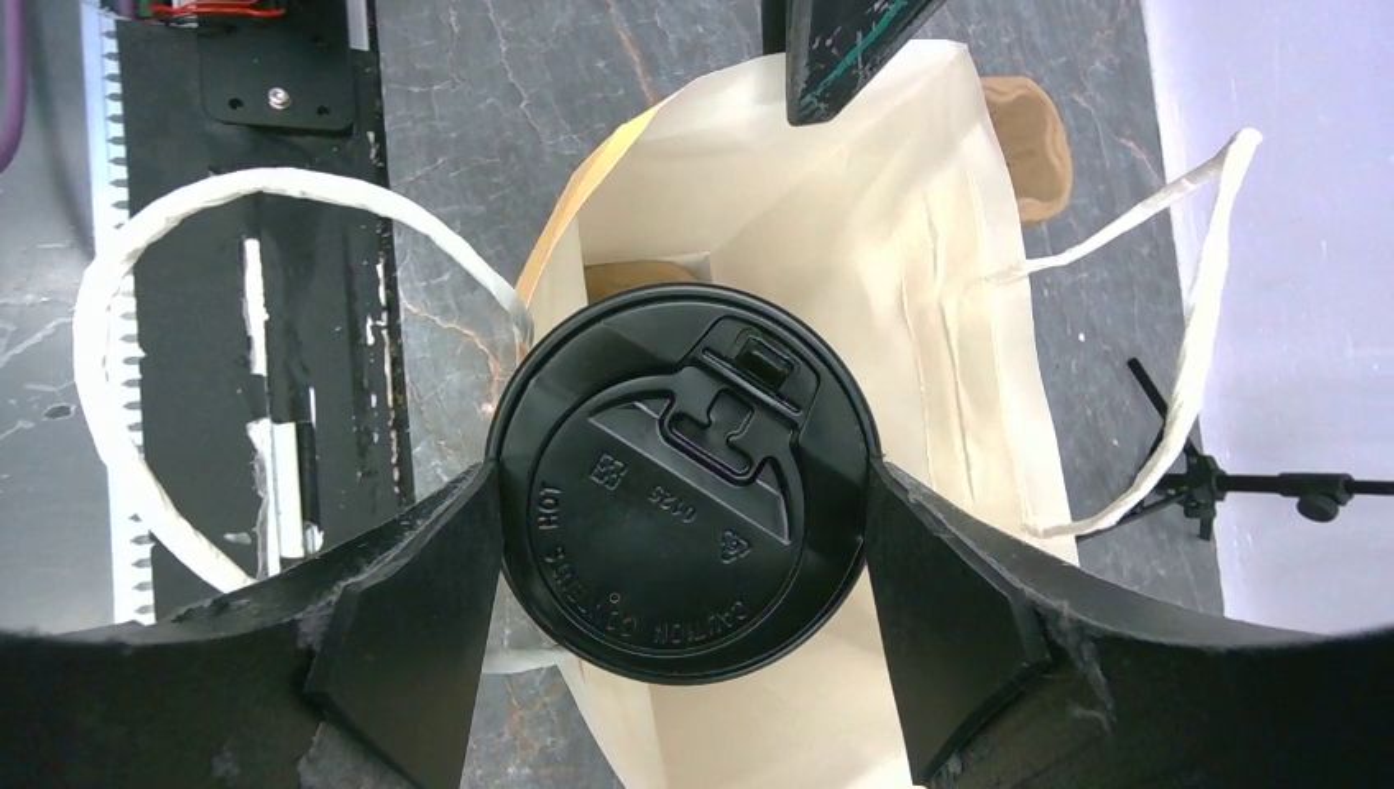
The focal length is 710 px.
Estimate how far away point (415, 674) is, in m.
0.097
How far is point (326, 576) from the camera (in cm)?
8.7
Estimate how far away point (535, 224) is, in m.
0.432
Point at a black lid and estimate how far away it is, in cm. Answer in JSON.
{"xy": [684, 444], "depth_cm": 14.8}
